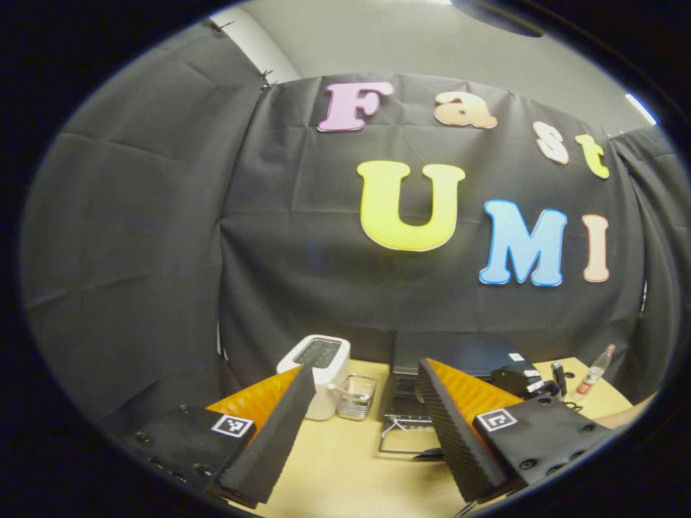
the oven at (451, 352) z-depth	448mm
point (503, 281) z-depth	630mm
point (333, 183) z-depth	741mm
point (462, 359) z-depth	414mm
